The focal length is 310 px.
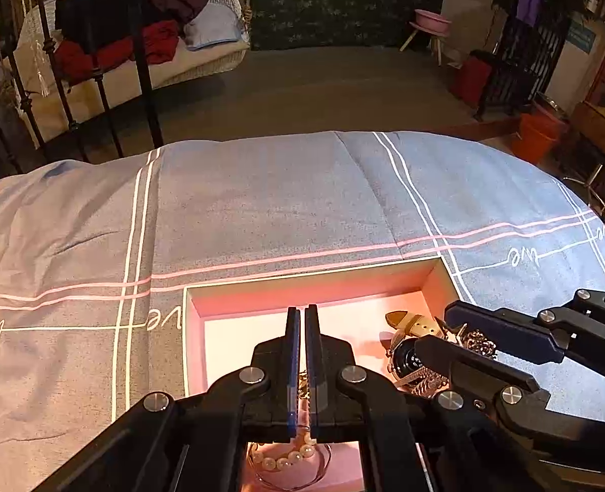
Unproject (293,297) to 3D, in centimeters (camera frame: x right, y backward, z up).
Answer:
(-0.7, -23.6, -4.0)

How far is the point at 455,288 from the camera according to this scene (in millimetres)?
214

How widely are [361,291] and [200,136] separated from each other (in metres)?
1.245

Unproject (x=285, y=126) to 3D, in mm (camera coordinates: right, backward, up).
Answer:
(-79, -1342, 544)

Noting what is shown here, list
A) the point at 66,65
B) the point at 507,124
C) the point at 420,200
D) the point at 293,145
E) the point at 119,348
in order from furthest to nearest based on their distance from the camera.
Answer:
the point at 507,124 → the point at 66,65 → the point at 293,145 → the point at 420,200 → the point at 119,348

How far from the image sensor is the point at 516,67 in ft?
4.769

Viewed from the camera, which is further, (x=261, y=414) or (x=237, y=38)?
(x=237, y=38)

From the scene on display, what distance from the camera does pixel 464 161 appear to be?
38.7 cm

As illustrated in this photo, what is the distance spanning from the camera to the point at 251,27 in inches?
70.65

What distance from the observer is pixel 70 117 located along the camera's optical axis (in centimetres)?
61.0

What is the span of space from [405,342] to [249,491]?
16.3cm

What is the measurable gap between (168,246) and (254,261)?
88 millimetres

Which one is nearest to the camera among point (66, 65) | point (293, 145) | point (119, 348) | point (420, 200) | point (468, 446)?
point (468, 446)

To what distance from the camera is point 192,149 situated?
0.369m

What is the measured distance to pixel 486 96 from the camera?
146.8 cm

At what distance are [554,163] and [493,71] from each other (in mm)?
813

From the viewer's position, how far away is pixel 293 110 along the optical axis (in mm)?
1438

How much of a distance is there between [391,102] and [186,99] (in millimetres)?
1160

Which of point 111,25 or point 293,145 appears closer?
point 293,145

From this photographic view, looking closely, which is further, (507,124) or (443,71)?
(443,71)

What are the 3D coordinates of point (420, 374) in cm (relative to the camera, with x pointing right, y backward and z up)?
(8.7, -20.3, -9.6)

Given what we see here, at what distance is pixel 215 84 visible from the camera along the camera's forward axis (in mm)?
1611

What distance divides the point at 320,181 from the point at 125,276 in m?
0.232
